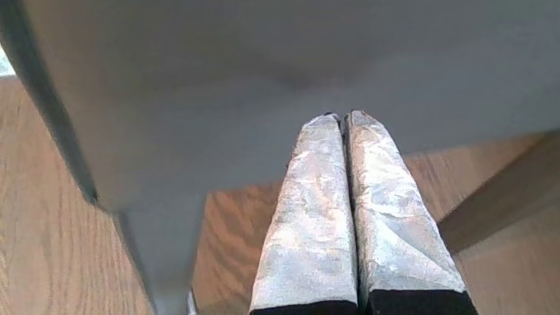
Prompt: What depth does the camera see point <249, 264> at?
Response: 0.745 metres

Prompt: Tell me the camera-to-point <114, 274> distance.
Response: 0.700 metres

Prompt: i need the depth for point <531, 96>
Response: 0.214 metres

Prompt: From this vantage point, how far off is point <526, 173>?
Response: 0.450 metres

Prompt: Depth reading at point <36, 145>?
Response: 0.745 metres

